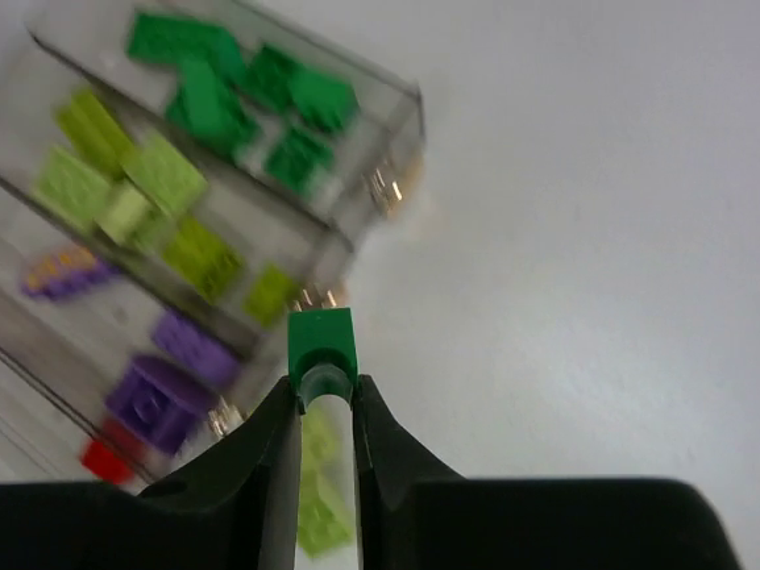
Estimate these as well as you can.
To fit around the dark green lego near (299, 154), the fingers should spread 26 millimetres.
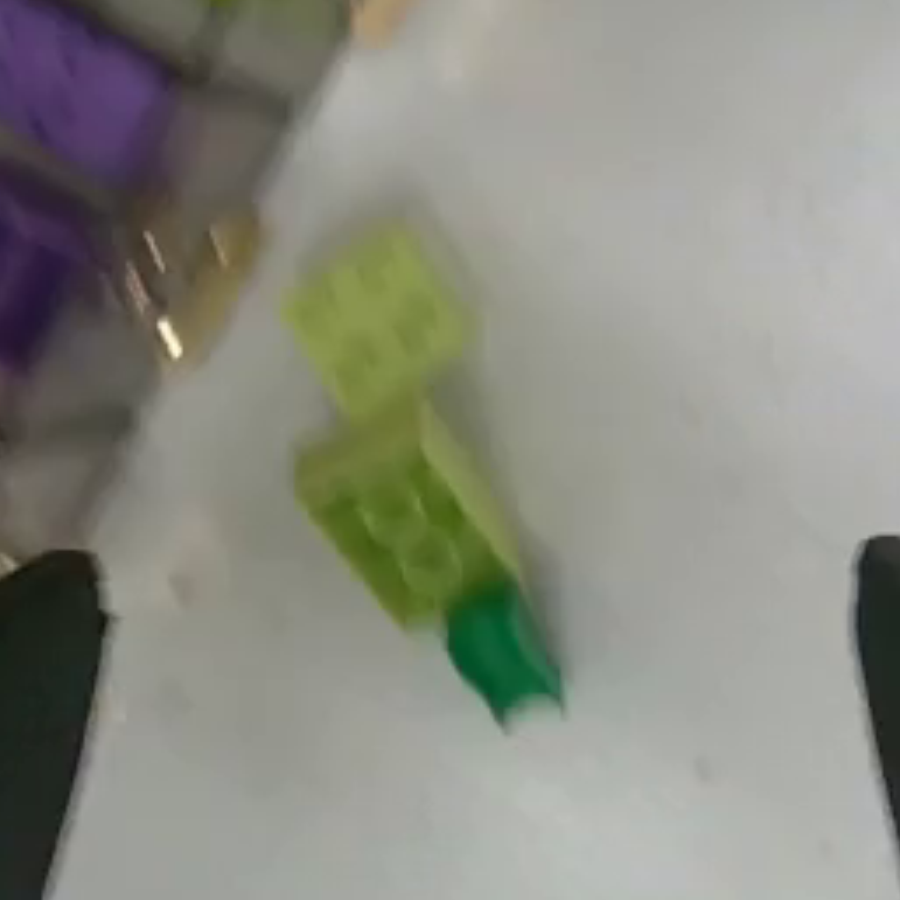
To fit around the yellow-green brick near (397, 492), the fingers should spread 34 millimetres.
